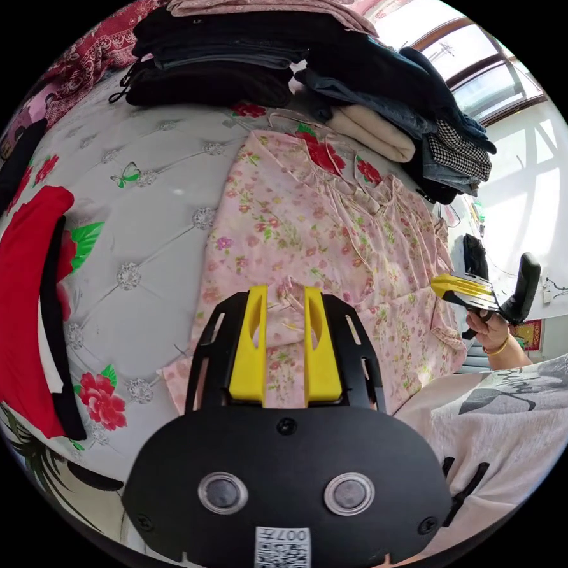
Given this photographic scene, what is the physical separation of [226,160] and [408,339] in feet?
1.493

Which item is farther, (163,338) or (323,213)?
(323,213)

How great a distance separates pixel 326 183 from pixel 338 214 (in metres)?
0.076

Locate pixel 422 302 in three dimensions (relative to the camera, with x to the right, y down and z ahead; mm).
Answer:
(295, 39, 311)

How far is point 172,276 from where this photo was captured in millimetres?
181

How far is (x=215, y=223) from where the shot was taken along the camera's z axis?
197mm

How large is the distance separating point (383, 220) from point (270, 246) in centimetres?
24.7

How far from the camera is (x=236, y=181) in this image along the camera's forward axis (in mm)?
219

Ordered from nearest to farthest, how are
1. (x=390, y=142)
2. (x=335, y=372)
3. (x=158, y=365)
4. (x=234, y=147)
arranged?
(x=335, y=372) → (x=158, y=365) → (x=234, y=147) → (x=390, y=142)

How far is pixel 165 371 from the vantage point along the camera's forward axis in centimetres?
14.1

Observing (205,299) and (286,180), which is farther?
(286,180)

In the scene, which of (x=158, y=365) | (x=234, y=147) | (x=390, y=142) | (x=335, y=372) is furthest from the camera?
(x=390, y=142)

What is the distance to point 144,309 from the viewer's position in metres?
0.163

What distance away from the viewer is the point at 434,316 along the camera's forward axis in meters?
0.322

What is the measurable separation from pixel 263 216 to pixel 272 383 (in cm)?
20.1

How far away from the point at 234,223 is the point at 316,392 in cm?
19.6

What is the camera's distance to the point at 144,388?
14.5cm

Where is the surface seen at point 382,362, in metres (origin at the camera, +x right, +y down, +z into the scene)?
(0.168, 0.135, 0.261)

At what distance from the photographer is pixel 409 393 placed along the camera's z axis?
0.262 m

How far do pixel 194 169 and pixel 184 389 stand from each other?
0.279 meters

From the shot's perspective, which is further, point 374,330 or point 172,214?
point 374,330

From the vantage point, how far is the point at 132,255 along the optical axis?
0.543 ft

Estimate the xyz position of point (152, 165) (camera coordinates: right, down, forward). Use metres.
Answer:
(-0.194, -0.173, 0.186)
